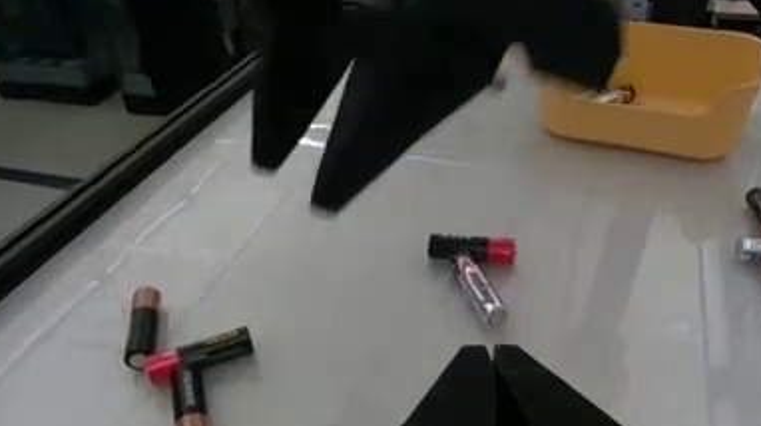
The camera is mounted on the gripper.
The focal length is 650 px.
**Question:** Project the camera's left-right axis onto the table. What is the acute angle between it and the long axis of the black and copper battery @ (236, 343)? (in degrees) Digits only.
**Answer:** 22

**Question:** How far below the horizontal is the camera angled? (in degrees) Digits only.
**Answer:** 34

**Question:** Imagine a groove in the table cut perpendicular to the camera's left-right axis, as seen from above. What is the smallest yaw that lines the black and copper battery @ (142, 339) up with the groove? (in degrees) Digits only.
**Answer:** 6

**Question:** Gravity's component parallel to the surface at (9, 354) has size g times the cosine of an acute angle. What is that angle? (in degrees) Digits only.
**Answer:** 90

